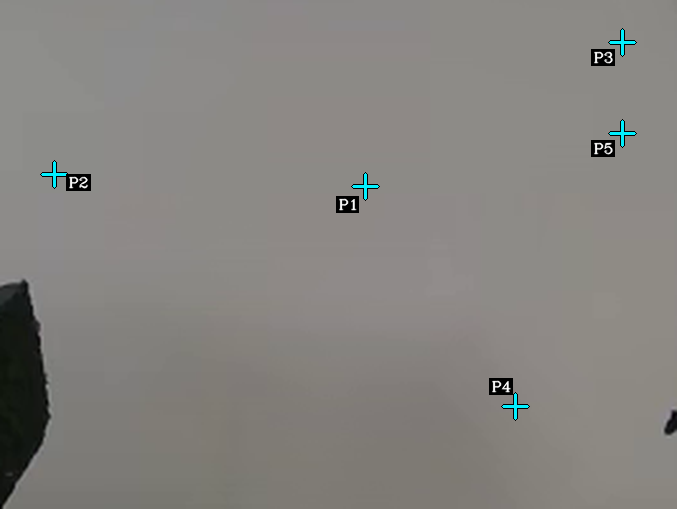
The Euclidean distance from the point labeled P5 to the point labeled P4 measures 0.130 meters.
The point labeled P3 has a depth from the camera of 0.411 meters.
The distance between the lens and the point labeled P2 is 0.383 meters.
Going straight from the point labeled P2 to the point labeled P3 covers 0.231 meters.
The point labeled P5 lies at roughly 0.376 meters from the camera.
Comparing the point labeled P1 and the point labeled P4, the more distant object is the point labeled P1.
